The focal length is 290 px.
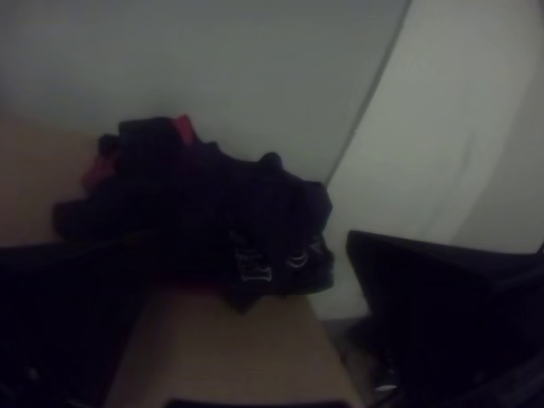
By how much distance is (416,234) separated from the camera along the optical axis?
1.164 metres

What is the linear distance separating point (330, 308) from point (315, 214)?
3.624ft

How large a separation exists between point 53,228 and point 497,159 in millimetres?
1614

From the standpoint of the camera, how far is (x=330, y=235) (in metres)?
0.982

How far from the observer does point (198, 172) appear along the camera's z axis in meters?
0.287

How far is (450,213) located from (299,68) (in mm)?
1017

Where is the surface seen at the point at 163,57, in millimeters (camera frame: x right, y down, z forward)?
(-232, -308, 529)

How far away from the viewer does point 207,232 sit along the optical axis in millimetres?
262

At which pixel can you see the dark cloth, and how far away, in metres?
(209,203), 0.274 metres

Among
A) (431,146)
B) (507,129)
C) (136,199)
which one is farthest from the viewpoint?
(507,129)

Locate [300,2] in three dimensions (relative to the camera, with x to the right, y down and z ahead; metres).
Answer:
(0.070, -0.452, 0.539)

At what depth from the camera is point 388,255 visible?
8.0 cm

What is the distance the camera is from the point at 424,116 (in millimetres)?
824

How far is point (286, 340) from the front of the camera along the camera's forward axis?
284mm

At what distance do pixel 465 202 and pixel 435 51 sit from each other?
2.623 feet

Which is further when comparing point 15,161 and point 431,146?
point 431,146

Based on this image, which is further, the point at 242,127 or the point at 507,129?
the point at 507,129

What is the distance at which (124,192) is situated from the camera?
0.236 meters
